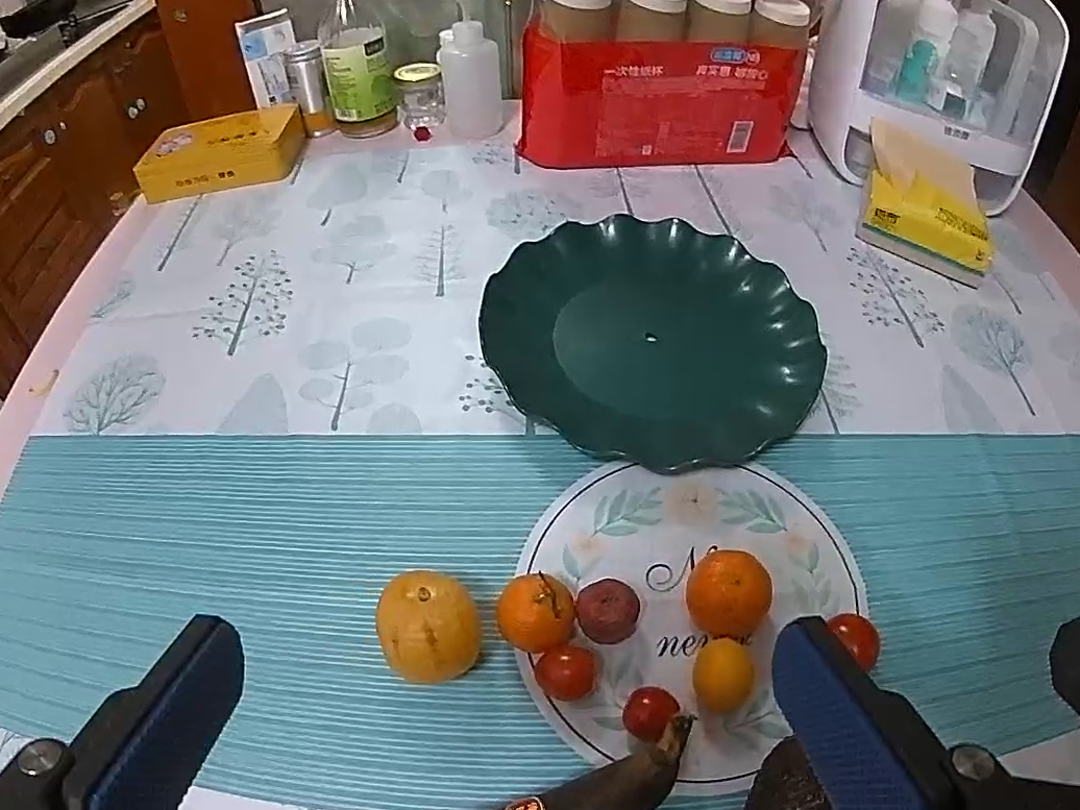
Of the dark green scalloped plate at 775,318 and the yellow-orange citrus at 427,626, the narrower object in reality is the yellow-orange citrus.
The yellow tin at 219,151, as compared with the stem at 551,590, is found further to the left in the image.
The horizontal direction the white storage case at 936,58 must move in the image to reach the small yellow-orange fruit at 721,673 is left.
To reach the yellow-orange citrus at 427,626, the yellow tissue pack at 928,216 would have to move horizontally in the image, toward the left.
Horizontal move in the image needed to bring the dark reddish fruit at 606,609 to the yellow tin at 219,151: left.
